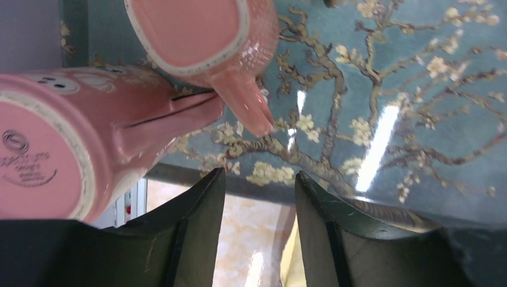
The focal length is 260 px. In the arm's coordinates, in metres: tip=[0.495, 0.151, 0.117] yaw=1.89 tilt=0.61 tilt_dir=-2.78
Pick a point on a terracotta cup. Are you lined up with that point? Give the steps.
Terracotta cup: pixel (94, 121)
Spot straight below the gripper: (260, 140)
Offset right in the picture ≈ -0.077 m
Offset up in the picture ≈ 0.036 m
Picture right, in the arm's axes = (cos(yaw), sin(yaw)) = (cos(1.89), sin(1.89)) = (-0.314, 0.949)
Picture up, in the arm's axes = (-sin(yaw), cos(yaw)) = (-0.949, -0.314)
Move = offset right × picture right + offset up × picture up = -0.077 × (-0.314, 0.949) + 0.036 × (-0.949, -0.314) = (-0.010, -0.084) m
Target = tip + move = (0.495, 0.151) + (-0.010, -0.084) = (0.485, 0.067) m
Length of the move = √((-0.010)² + (-0.084)²) = 0.085 m
Lined up (within 0.02 m)? 0.085 ≥ 0.02, so no
